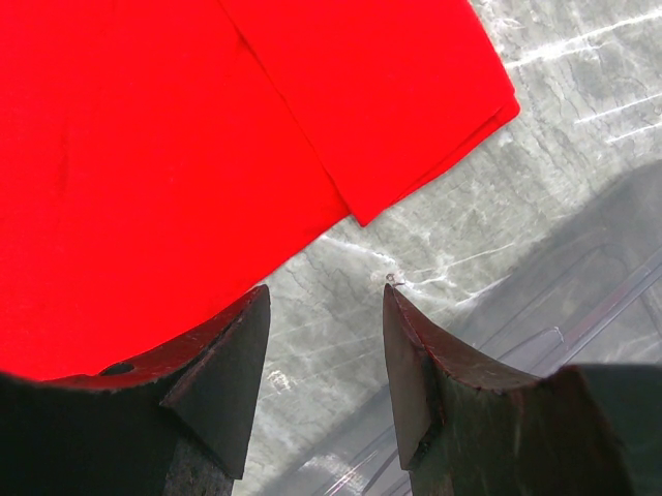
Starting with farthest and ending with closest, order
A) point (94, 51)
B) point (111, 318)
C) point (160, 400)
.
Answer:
point (111, 318)
point (94, 51)
point (160, 400)

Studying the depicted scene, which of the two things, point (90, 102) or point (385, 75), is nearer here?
point (90, 102)

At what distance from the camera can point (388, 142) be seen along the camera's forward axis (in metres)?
0.200

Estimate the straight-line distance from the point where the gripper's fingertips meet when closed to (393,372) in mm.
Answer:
42

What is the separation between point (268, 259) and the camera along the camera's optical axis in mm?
202

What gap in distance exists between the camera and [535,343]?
0.259 metres

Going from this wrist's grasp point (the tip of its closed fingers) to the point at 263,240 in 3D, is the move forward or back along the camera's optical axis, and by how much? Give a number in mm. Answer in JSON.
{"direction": "forward", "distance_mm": 50}

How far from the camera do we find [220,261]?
19.7 cm

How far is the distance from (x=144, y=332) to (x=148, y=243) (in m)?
0.044

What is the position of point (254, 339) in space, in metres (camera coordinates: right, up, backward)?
(-0.026, -0.029, -0.124)

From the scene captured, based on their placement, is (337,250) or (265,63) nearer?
(265,63)

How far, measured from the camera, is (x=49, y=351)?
187 mm

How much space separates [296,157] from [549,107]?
5.67 inches

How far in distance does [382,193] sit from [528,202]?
9.2 cm

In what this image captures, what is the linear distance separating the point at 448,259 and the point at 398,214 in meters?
0.041

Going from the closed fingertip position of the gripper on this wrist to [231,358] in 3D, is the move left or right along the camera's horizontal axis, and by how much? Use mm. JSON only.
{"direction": "left", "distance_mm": 21}

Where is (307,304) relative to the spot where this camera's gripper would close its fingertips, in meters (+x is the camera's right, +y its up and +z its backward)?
(-0.011, -0.012, -0.065)

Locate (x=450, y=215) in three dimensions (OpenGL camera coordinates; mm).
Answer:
(61, 17, -223)

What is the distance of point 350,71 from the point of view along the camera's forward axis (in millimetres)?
187

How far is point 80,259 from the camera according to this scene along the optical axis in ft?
0.593

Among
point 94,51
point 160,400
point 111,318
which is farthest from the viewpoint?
point 111,318

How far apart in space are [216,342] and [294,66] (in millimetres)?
136

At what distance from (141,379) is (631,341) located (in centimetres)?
32.3

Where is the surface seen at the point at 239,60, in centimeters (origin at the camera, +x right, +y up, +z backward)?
(-4.4, 8.1, -17.7)

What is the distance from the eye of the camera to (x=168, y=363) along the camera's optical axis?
0.080 metres

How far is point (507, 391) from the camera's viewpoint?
0.140ft

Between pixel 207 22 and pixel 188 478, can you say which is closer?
pixel 188 478
